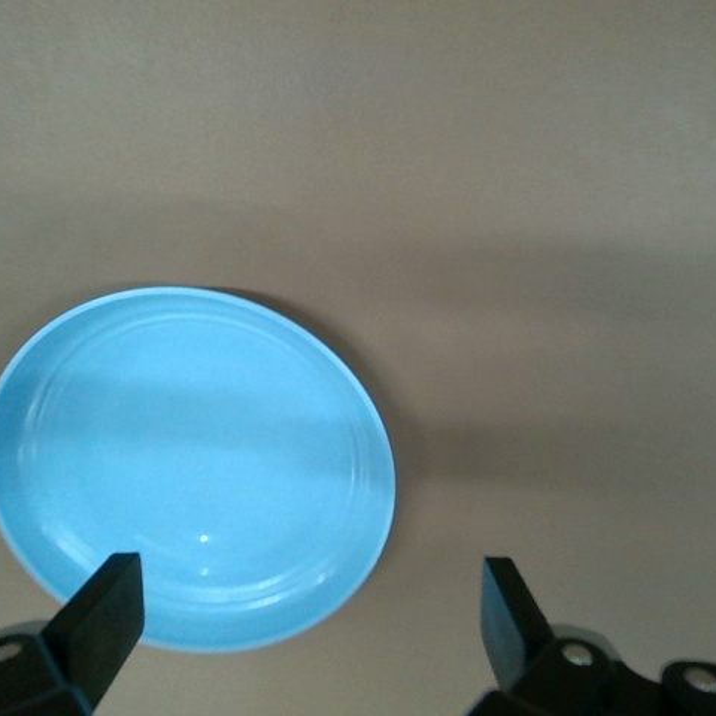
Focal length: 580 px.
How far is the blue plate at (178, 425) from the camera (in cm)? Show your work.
Real size ≈ 19.9 cm
Opposite edges: (3, 375), (377, 558)
Size in the image = √((377 − 3)² + (558 − 375)²) = 416 px
Distance = focal length × real size ÷ size in the image = 580 × 19.9 ÷ 416 = 27.7 cm
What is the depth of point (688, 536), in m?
0.312
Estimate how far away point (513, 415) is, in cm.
29.1
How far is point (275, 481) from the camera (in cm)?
29.8
